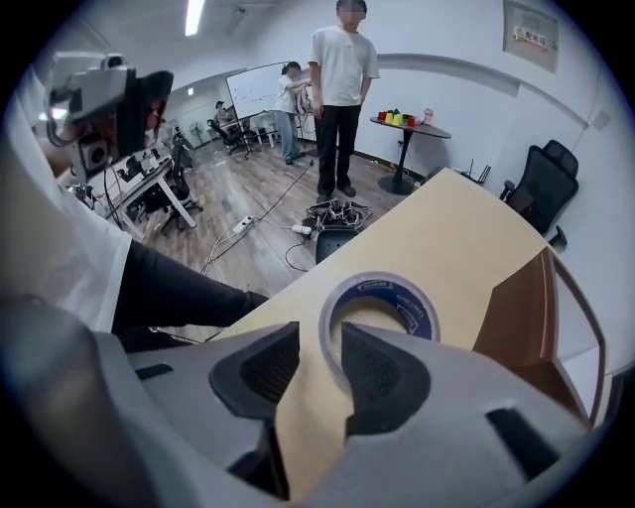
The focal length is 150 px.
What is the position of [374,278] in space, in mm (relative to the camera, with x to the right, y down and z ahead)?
(48, 25, 122)

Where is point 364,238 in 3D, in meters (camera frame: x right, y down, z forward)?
(0.063, -0.015, 0.200)

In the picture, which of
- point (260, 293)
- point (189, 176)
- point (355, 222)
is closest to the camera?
point (260, 293)

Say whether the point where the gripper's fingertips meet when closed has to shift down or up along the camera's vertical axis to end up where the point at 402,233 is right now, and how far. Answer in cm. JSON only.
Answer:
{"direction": "up", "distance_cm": 7.6}

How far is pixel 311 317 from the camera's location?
0.144 meters

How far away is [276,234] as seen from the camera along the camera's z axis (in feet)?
4.153

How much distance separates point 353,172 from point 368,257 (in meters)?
1.977

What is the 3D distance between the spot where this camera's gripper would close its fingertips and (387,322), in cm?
8.3

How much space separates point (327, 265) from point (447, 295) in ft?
0.494

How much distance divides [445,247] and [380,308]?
0.465 ft

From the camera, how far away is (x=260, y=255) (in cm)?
114.1

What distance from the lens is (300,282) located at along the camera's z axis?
0.169 metres

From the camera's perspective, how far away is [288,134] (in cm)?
184.5

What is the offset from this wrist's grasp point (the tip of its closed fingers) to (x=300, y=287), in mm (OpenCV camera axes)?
(-14, -10, 59)

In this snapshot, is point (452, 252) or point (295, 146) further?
point (295, 146)

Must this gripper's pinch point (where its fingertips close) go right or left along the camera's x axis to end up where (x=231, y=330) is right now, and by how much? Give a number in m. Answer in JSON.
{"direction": "left", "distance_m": 0.088}

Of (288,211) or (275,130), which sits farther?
(275,130)

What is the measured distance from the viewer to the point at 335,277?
0.556 feet

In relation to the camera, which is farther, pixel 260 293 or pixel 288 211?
pixel 288 211

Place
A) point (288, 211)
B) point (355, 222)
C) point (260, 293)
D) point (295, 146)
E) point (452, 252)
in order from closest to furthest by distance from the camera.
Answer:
point (452, 252) → point (260, 293) → point (355, 222) → point (288, 211) → point (295, 146)

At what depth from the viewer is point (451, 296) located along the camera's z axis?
139 millimetres

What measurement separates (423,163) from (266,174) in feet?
7.046

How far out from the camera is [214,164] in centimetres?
280.5

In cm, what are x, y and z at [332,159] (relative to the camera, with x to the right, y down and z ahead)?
(12.1, -78.0, 117.8)

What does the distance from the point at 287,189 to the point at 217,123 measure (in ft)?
11.322

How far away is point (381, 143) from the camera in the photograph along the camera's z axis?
1.713 metres

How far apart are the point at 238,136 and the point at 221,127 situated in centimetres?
80.9
